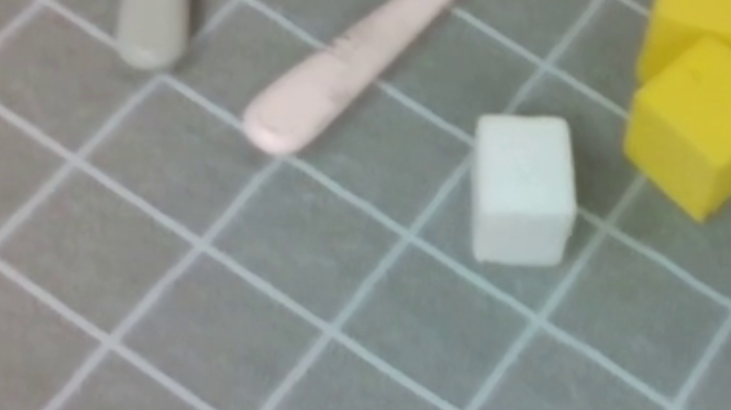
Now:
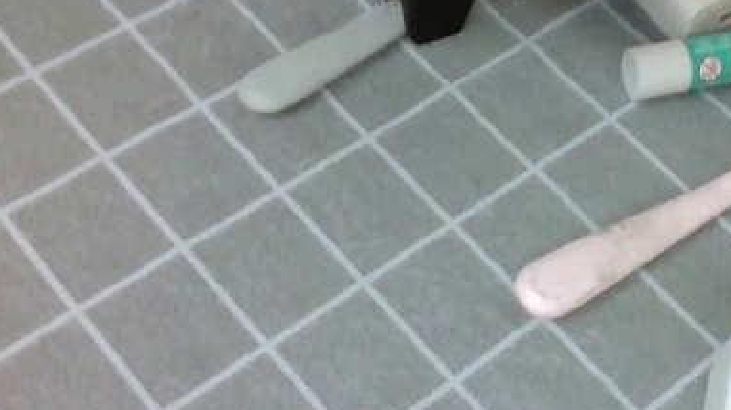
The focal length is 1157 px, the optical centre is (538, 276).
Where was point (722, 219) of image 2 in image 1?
[455, 7]
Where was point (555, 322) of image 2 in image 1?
[298, 157]
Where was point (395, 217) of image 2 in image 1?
[95, 81]
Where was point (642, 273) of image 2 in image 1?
[380, 83]
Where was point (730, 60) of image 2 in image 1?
out of view
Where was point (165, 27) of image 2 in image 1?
out of view
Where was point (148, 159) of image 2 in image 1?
out of view
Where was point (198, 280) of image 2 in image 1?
out of view
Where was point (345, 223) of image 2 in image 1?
[39, 99]
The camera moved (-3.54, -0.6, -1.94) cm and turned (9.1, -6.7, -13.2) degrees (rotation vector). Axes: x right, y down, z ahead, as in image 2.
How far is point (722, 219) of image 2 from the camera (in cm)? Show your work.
In image 1: (455, 7)
Lens distortion: small
Without the rotation = (455, 7) rotated by (-9.1, 6.7, 13.2) degrees = (631, 198)
Shift in x = 631 - 722 = -91 px
Pixels from centre = 631 - 538 = 93 px
Depth = (focal length * move right - pixels from centre * move ahead) / shift = (1157 * (-3.54) - 93 * (-1.94)) / (-91) = (-4095.78 - (-180.42)) / (-91) = -3915.36 / (-91) = 43.0 cm
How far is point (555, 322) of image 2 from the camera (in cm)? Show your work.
In image 1: (298, 157)
Lens distortion: small
Without the rotation = (298, 157) rotated by (-9.1, 6.7, 13.2) degrees = (448, 305)
Shift in x = 448 - 555 = -107 px
Pixels from centre = 448 - 538 = -90 px
Depth = (focal length * move right - pixels from centre * move ahead) / shift = (1157 * (-3.54) - (-90) * (-1.94)) / (-107) = (-4095.78 - 174.6) / (-107) = -4270.38 / (-107) = 39.9 cm
